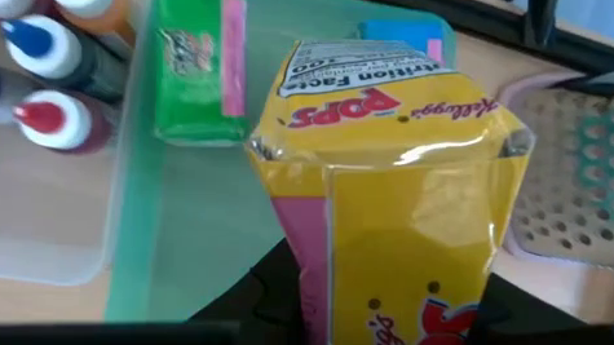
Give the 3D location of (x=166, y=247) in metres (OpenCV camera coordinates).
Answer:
(-0.101, 0.054, 0.306)

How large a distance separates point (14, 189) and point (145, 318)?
127 mm

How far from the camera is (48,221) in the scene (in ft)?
0.975

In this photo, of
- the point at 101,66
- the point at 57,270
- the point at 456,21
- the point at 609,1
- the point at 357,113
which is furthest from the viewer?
the point at 609,1

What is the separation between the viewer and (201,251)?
310 millimetres

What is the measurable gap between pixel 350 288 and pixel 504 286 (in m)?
0.028

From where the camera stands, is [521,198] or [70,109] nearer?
[70,109]

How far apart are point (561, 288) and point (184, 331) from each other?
38.9 cm

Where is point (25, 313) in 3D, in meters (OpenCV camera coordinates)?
(-0.195, 0.098, 0.296)

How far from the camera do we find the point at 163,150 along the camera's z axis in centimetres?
30.6

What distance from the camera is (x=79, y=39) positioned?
0.217 metres

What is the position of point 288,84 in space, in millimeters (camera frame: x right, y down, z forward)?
(-3, -16, 78)

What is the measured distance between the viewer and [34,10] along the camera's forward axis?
0.215m

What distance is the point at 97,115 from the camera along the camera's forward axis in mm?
230

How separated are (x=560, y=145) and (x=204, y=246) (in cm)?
25.5

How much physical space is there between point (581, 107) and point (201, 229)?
0.875 feet

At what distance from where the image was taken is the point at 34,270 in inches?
11.68

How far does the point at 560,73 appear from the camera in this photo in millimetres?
333

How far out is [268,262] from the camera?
0.079 m

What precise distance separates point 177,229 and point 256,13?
168mm

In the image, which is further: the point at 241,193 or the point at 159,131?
the point at 241,193

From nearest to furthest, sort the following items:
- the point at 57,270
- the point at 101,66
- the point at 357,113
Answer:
the point at 357,113, the point at 101,66, the point at 57,270

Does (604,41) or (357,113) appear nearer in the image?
(357,113)
